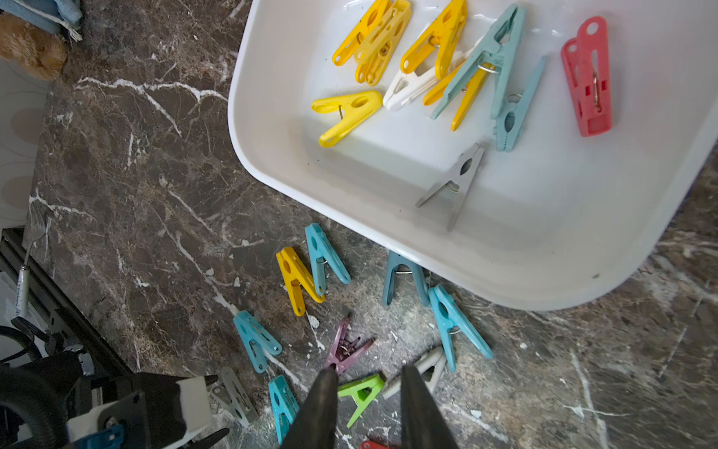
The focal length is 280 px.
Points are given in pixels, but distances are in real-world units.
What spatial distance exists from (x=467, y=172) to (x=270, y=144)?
148mm

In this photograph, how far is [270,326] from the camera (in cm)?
26.8

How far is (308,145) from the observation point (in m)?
0.242

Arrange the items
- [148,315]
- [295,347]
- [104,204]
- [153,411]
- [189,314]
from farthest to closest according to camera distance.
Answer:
1. [104,204]
2. [148,315]
3. [189,314]
4. [295,347]
5. [153,411]

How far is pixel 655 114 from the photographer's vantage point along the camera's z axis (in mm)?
132

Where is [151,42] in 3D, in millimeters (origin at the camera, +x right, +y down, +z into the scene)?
(-241, -197, 328)

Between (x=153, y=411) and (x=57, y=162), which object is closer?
(x=153, y=411)

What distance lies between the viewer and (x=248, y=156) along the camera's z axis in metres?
0.191

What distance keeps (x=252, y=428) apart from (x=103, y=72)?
17.51 inches

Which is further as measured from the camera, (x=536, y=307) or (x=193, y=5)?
(x=193, y=5)

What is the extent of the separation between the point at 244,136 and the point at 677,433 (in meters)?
0.316

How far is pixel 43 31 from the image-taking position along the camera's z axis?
37.5 centimetres

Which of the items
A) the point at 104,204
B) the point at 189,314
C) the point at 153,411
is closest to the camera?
the point at 153,411

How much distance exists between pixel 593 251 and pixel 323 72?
0.222m

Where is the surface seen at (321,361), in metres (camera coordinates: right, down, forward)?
(-0.033, 0.113, 0.247)

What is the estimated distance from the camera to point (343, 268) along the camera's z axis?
0.230m

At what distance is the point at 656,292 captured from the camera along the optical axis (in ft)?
0.508

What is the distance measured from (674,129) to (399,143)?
0.144 metres

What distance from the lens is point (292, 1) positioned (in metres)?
0.198

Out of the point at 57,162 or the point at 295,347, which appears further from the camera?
the point at 57,162

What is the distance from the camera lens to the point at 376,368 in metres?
0.226

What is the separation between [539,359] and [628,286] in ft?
0.220

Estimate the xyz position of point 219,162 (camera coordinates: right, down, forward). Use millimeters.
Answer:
(-143, -60, 289)
